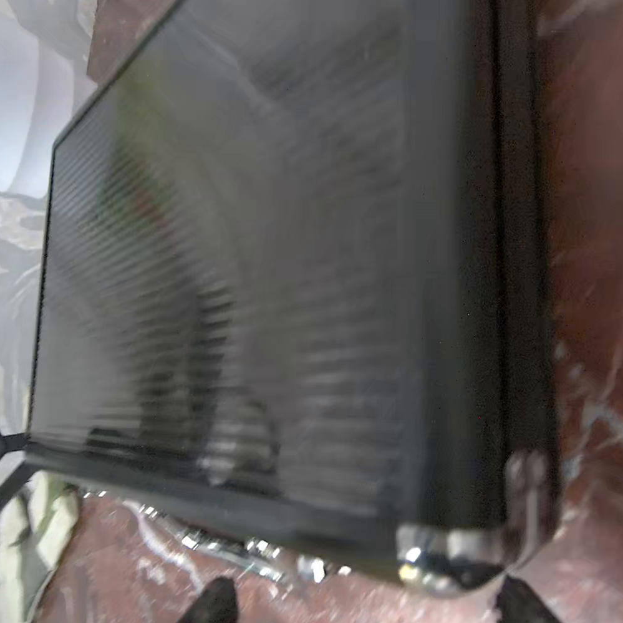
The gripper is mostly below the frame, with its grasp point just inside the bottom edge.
the depth at the white pot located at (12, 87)?
A) 30.0 centimeters
B) 15.5 centimeters
C) 111.9 centimeters
D) 57.9 centimeters
Answer: A
5.3 centimeters forward along the gripper axis — would that still leave it short of the black case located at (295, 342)?
A) Yes
B) No
Answer: B
To center the gripper's aim on the white pot, which vertical direction in the camera picture?
A) down
B) up
Answer: B
What translation, sideways and vertical only, points the jaws at the black case?
A) left: 1.8 centimeters and up: 4.3 centimeters
B) left: 1.8 centimeters and down: 4.3 centimeters
Answer: A
sideways offset the white pot vs gripper
A) right: 25.3 centimeters
B) left: 25.3 centimeters
Answer: B
